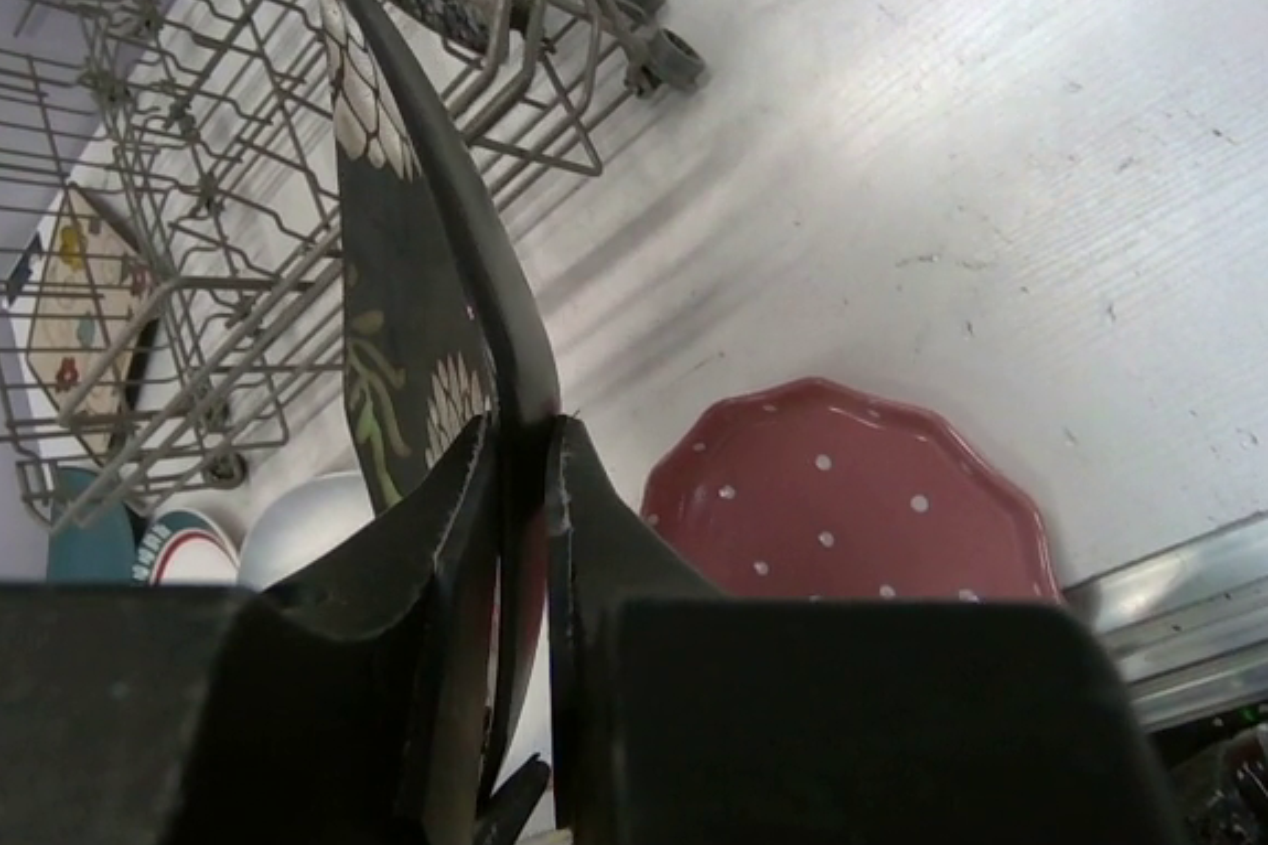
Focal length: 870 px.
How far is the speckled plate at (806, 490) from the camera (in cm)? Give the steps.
True size ≈ 17.4 cm
Edges: (647, 487), (1022, 492)
Apparent size = √((1022 − 647)² + (492 − 487)²) = 375 px
Depth = focal length × true size ÷ apparent size = 870 × 17.4 ÷ 375 = 40.4 cm
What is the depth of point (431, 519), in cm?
9.7
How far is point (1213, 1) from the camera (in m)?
0.309
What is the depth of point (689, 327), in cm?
44.2
